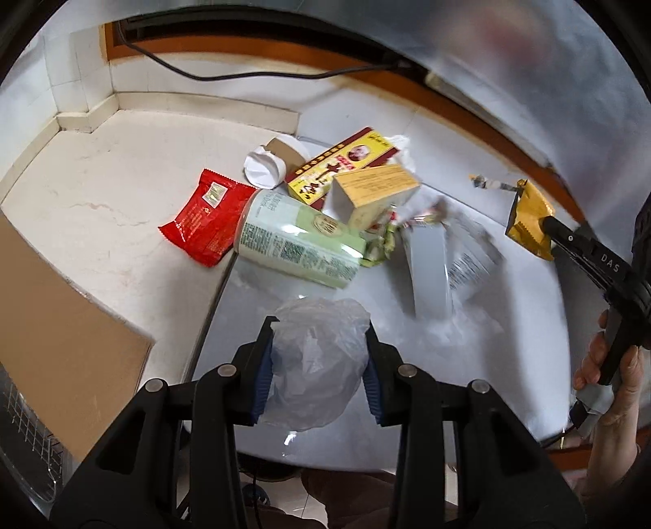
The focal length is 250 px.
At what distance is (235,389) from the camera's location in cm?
7.0

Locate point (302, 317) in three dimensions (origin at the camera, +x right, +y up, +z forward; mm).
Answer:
(-8, -25, 110)

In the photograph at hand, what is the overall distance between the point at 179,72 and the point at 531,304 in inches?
28.10

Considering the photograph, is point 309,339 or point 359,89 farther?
point 359,89

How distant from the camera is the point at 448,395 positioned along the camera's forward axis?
6.6 centimetres

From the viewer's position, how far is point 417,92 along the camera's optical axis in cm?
26.8

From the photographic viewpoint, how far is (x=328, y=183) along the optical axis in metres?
0.284

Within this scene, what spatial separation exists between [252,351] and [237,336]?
132 millimetres

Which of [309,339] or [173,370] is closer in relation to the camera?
[309,339]

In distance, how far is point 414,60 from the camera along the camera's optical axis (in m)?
0.208

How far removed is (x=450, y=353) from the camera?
0.246 m

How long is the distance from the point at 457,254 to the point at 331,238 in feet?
0.475

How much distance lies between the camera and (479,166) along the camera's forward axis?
1.091 ft

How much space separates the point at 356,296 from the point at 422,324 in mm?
84

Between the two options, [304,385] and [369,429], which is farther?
[369,429]

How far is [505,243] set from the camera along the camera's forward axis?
384 millimetres

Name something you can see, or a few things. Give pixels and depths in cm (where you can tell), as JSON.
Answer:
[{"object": "gold snack packet", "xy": [528, 215]}, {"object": "wire rack", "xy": [29, 427]}, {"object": "silver wrapper", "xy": [448, 260], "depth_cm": 24.5}, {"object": "white table", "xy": [508, 366], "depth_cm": 25.3}, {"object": "white paper cup", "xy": [265, 165], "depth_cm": 28.8}, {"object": "black cable", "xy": [243, 75]}]

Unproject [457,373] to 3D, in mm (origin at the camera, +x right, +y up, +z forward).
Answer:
(158, -131, 235)
